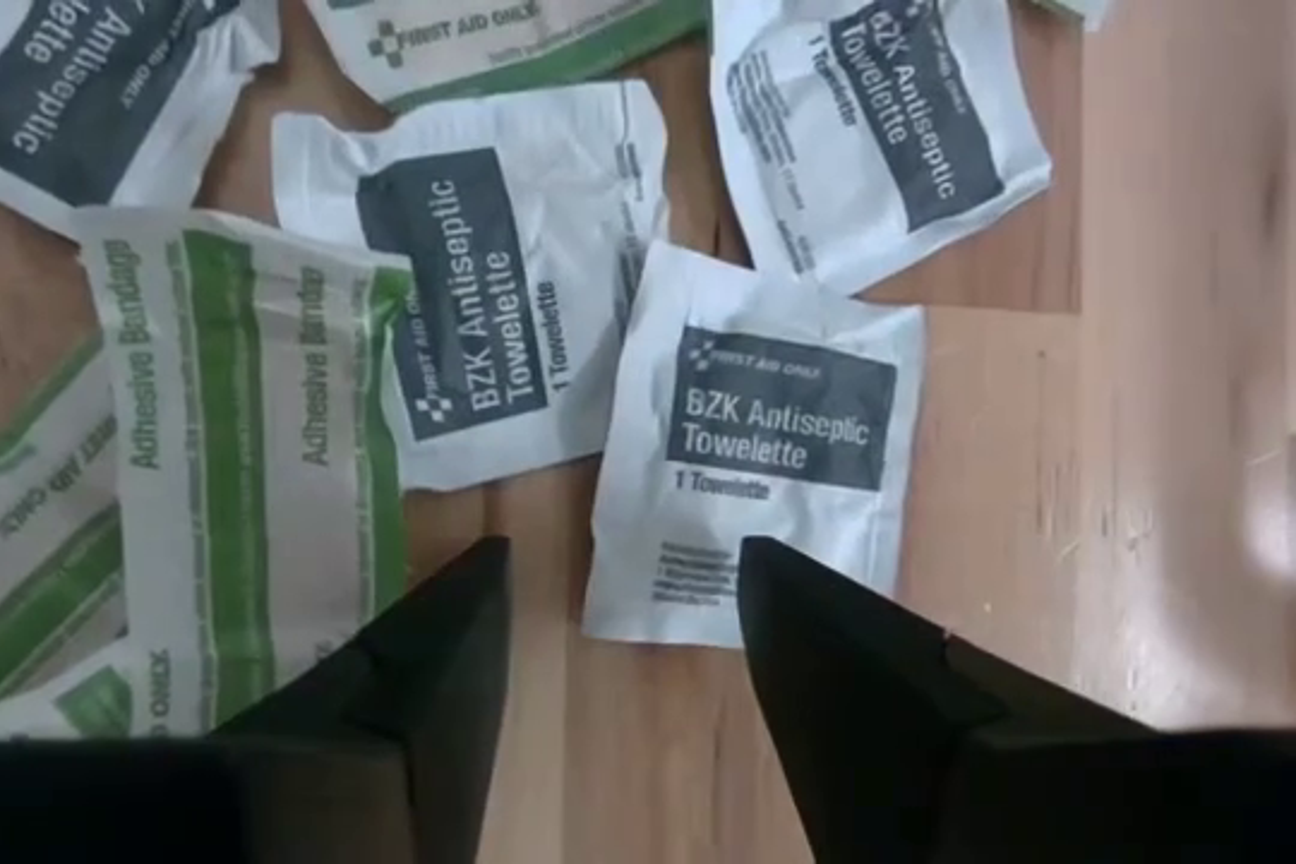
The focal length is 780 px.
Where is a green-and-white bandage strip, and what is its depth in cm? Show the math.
Location: (246, 310)
Opposite edges: (117, 474), (392, 445)
Apparent size = sqrt((392 - 117)^2 + (474 - 445)^2) = 277 px
Actual size ≈ 3.4 cm
Depth = focal length * actual size / apparent size = 780 * 3.4 / 277 = 9.6 cm
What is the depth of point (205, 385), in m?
0.094
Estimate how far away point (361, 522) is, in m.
0.101
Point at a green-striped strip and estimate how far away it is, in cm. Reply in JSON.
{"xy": [219, 255], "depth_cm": 9.1}
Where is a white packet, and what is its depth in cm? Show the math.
Location: (507, 183)
Opposite edges: (463, 102), (502, 477)
Apparent size = sqrt((502 - 463)^2 + (477 - 102)^2) = 377 px
Actual size ≈ 5.2 cm
Depth = focal length * actual size / apparent size = 780 * 5.2 / 377 = 10.8 cm
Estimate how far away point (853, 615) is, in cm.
7.9
